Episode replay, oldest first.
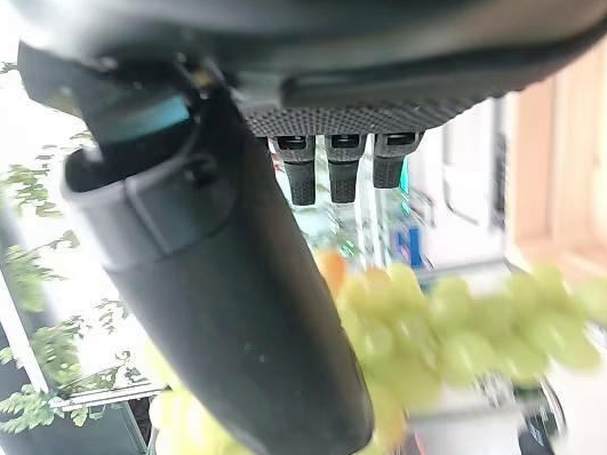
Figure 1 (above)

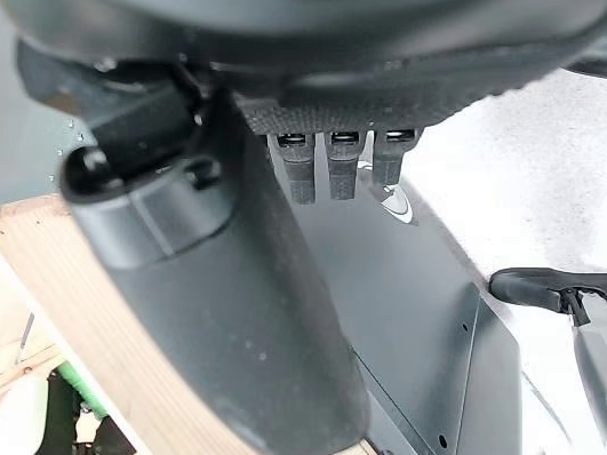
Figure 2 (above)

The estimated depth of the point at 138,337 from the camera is 0.257 meters.
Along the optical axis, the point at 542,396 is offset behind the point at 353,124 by 0.567 meters.
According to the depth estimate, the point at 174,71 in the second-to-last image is 0.051 meters from the camera.
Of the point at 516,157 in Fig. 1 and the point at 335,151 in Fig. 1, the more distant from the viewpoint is the point at 516,157 in Fig. 1.
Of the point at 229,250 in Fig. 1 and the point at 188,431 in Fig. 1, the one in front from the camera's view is the point at 229,250 in Fig. 1.
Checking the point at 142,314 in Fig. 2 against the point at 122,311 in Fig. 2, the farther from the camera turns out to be the point at 122,311 in Fig. 2.
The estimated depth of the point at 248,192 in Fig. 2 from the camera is 0.063 meters.
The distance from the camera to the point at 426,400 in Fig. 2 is 0.330 meters.
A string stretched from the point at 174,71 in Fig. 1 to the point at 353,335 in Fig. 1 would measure 0.106 meters.
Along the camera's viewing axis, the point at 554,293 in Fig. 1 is 0.119 meters out.
